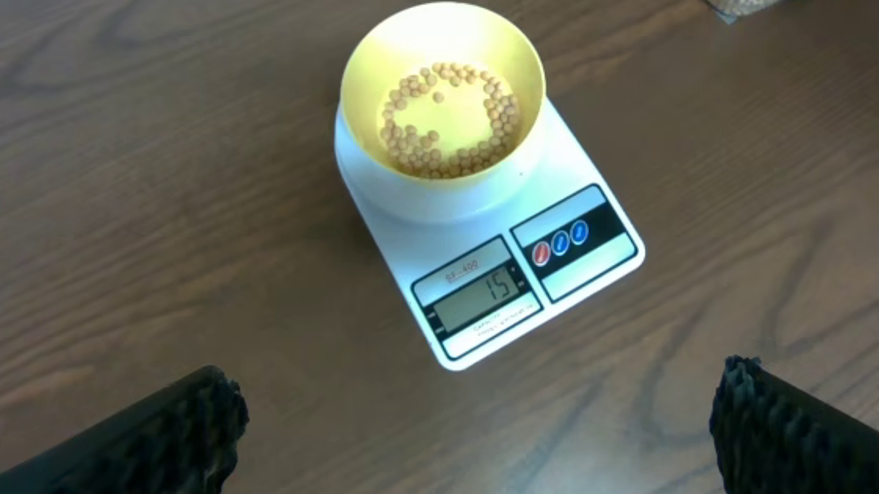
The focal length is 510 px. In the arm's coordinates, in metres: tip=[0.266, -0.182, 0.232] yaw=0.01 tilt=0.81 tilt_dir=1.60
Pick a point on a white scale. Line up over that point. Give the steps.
White scale: at (495, 270)
Spot straight below the gripper: (485, 402)
Offset right in the image ~ 0.007 m
Offset up in the image ~ 0.080 m
Image right, in the arm's axes = (cos(yaw), sin(yaw)) = (cos(0.01), sin(0.01)) = (1.000, 0.010)
Image up, in the arm's axes = (-sin(yaw), cos(yaw)) = (-0.010, 1.000)
Move = offset right * image right + offset up * image up = 0.007 * (1.000, 0.010) + 0.080 * (-0.010, 1.000) = (0.006, 0.080) m
Target = tip + move = (0.266, -0.182) + (0.006, 0.080) = (0.272, -0.102) m
Length of the move = sqrt(0.006**2 + 0.080**2) = 0.080 m
Lined up before moving (within 0.02 m)? 0.080 >= 0.02, so no
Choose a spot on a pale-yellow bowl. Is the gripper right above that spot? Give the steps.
Pale-yellow bowl: at (441, 32)
Spot straight below the gripper: (485, 402)
Offset right in the image ~ -0.028 m
Offset up in the image ~ 0.224 m
Image right, in the arm's axes = (cos(yaw), sin(yaw)) = (cos(0.01), sin(0.01)) = (1.000, 0.010)
Image up, in the arm's axes = (-sin(yaw), cos(yaw)) = (-0.010, 1.000)
Move = offset right * image right + offset up * image up = -0.028 * (1.000, 0.010) + 0.224 * (-0.010, 1.000) = (-0.030, 0.224) m
Target = tip + move = (0.266, -0.182) + (-0.030, 0.224) = (0.236, 0.042) m
Length of the move = sqrt((-0.030)**2 + 0.224**2) = 0.226 m
Lined up (within 0.02 m)? 0.226 >= 0.02, so no
